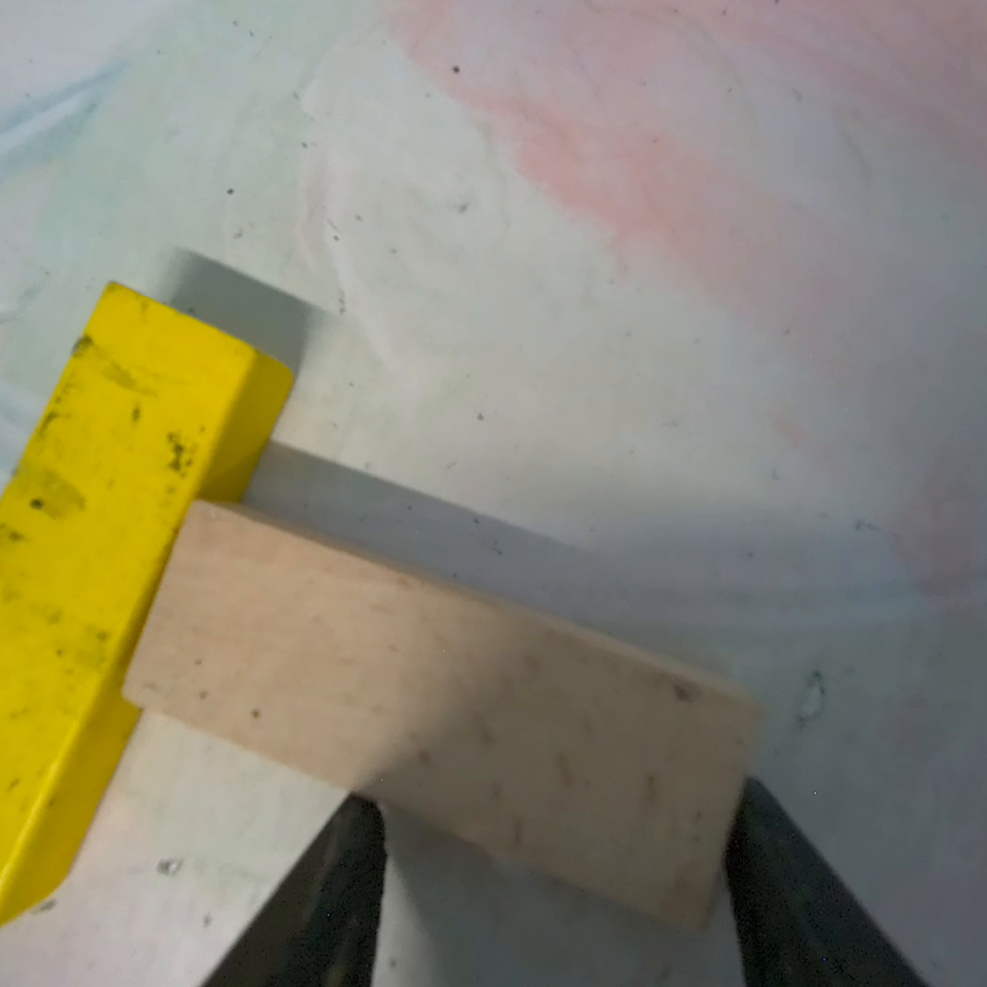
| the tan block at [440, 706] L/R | left |
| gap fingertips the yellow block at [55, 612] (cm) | 8 |
